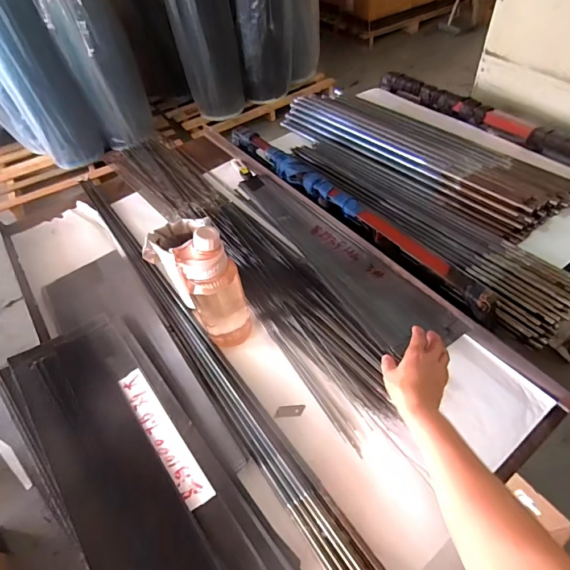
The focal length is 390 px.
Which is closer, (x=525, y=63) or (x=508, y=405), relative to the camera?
(x=508, y=405)

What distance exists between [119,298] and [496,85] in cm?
136.0

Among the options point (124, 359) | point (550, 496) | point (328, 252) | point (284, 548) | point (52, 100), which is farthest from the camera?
point (52, 100)

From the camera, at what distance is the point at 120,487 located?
0.54 m

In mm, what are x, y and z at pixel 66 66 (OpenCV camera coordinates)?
(-1223, -1220, 2169)

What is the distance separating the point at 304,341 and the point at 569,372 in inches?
56.60

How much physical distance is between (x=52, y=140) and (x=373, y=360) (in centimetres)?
248.2

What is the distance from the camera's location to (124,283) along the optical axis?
32.99 inches

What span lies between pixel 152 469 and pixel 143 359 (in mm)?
197

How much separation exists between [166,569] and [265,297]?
0.44m

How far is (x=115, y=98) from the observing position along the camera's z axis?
7.691 feet

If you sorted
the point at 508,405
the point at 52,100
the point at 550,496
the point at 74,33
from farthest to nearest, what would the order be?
the point at 52,100, the point at 74,33, the point at 550,496, the point at 508,405

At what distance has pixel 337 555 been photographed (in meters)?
0.49

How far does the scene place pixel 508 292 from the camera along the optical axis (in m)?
0.72

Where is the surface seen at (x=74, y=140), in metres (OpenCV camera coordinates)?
(-1.299, -0.894, 2.396)

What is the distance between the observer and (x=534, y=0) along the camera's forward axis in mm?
1086

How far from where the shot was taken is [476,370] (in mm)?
645

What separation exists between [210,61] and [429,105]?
5.697 ft

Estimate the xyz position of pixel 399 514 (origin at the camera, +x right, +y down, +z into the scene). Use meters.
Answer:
(0.155, 0.310, 0.524)

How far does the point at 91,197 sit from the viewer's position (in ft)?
3.47

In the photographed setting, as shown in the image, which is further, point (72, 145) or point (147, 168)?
point (72, 145)

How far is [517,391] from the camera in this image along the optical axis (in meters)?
0.62

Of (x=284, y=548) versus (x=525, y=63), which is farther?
(x=525, y=63)
